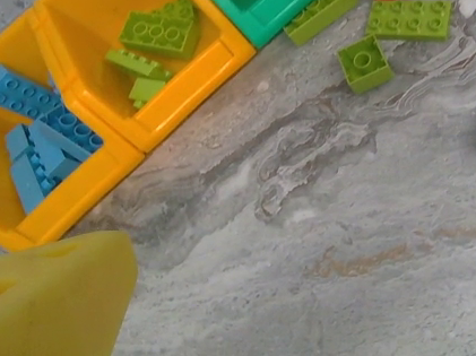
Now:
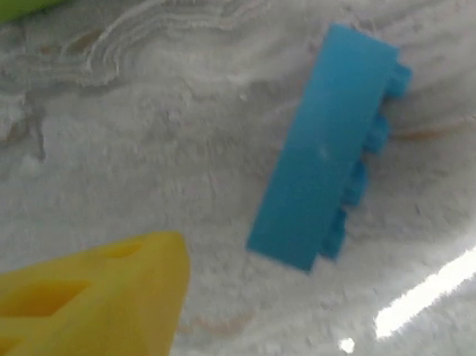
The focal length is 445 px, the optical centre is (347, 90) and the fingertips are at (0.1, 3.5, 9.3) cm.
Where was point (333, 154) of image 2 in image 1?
out of view
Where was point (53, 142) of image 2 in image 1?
[381, 144]
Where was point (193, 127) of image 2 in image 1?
[450, 129]
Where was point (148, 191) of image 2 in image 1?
[429, 162]
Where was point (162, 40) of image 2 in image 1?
[431, 93]
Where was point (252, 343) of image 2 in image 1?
out of view
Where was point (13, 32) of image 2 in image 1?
[363, 98]
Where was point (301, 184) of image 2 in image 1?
out of view
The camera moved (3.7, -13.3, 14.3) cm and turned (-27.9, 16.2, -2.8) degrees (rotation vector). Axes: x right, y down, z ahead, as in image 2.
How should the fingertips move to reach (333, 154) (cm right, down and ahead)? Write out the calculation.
Match in image 1: out of view, so can't triangulate
Estimated depth ≈ 11.4 cm
Right of the camera = (x − centre x) × depth / focal length = (333 − 347) × 11.4 / 445 = -0.4 cm
Down from the camera = (y − centre y) × depth / focal length = (154 − 90) × 11.4 / 445 = 1.6 cm
Offset = (right, down, depth) − fingertips = (-0.4, 1.6, 11.4) − (0.1, 3.5, 9.3) = (-0.5, -1.9, 2.1) cm
Is that point where the fingertips would close? no
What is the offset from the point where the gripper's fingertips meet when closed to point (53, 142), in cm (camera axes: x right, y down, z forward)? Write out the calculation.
Match in image 1: (381, 144)
Lens distortion: small
Corrected for the turn = (381, 144) rotated by (27.9, -16.2, 2.8) degrees = (252, -85)
Parallax in y = -85 − 142 = -227 px
Pixels from centre = -85 − 90 = -175 px
Depth = (focal length × move down − pixels from centre × move ahead) / parallax = (445 × (-13.3) − (-175) × 14.3) / (-227) = (-5918.5 − (-2502.5)) / (-227) = -3416 / (-227) = 15.0 cm
Right of the camera = (x − centre x) × depth / focal length = (53 − 347) × 15.0 / 445 = -9.9 cm
Down from the camera = (y − centre y) × depth / focal length = (142 − 90) × 15.0 / 445 = 1.8 cm
Offset = (right, down, depth) − fingertips = (-9.9, 1.8, 15.0) − (0.1, 3.5, 9.3) = (-10.0, -1.7, 5.7) cm
Is that point where the fingertips would close? no
